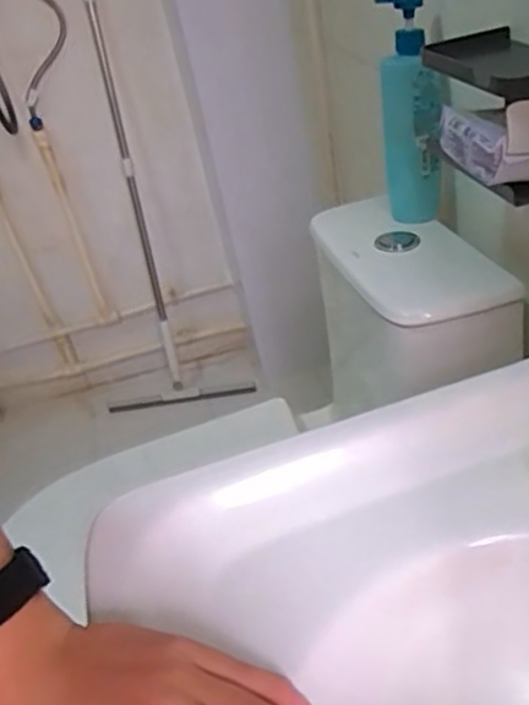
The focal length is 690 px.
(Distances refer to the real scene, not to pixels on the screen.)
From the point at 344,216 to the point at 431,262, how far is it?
19.0cm

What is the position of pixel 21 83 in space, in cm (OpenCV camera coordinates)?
(-56.3, -64.7, 176.5)

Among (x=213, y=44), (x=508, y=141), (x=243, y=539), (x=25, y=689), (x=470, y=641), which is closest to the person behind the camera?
(x=25, y=689)

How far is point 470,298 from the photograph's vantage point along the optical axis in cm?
72.4

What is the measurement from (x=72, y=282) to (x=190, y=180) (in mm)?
425

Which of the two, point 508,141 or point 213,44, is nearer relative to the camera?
point 508,141

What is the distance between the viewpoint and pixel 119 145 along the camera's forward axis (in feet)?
6.09

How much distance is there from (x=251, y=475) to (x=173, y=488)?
54mm

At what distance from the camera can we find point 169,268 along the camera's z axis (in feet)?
6.70

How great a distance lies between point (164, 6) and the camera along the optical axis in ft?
5.51

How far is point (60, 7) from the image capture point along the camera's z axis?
5.531ft

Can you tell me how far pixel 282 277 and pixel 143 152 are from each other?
19.12 inches

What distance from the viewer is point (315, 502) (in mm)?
483

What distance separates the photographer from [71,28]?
1.70 metres

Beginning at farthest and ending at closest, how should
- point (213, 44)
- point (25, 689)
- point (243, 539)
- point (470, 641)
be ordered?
point (213, 44) > point (243, 539) > point (470, 641) > point (25, 689)

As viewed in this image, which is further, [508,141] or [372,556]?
[508,141]

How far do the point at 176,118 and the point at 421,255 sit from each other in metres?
1.19

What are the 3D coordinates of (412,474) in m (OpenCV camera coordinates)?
(0.108, 0.087, 0.484)

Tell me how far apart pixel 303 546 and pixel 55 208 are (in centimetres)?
162.8

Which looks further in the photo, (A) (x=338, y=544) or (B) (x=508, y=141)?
(B) (x=508, y=141)

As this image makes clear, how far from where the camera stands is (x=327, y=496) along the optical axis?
48.4 centimetres

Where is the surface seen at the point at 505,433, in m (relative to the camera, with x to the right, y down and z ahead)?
(0.183, 0.061, 0.497)

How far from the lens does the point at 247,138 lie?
1.78m
